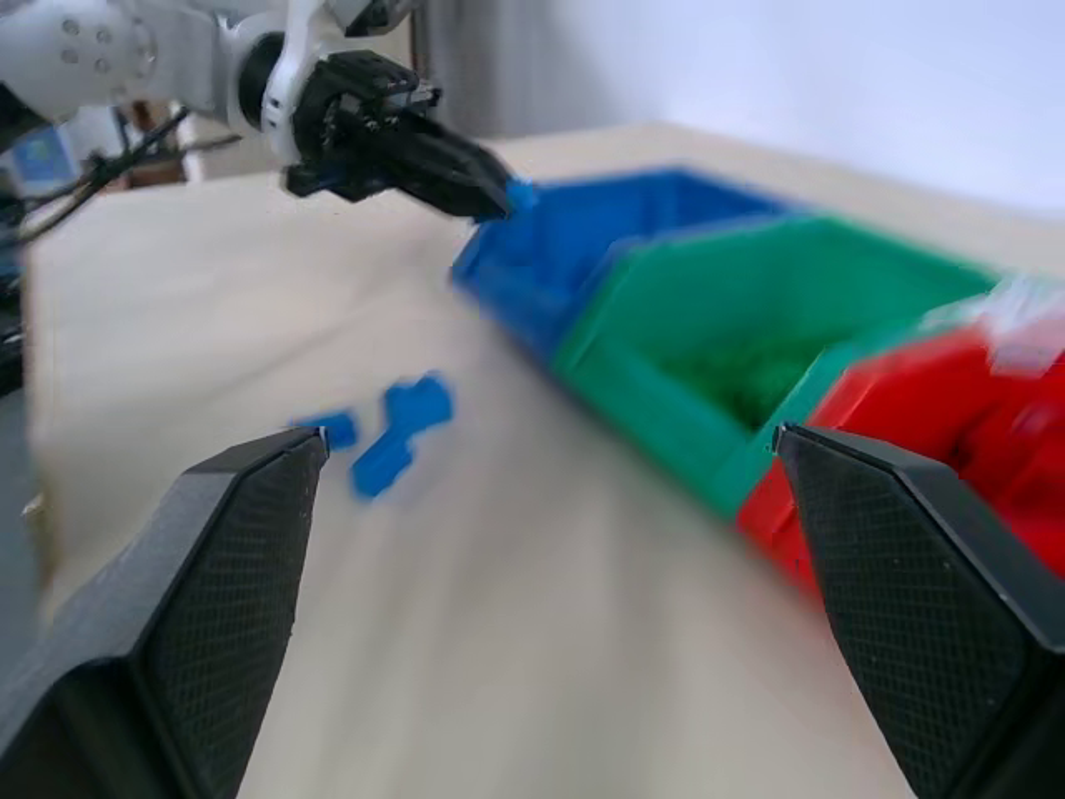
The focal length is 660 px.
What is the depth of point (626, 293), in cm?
29.4
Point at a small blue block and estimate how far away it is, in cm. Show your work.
Location: (378, 466)
Edges: (356, 490), (407, 440)
Size in pixels = sqrt((407 - 356)^2 + (490 - 440)^2) = 71 px
Real size: about 3.1 cm
Depth = focal length * real size / size in pixels = 660 * 3.1 / 71 = 28.8 cm
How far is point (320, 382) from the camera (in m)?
0.34
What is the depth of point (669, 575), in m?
0.23
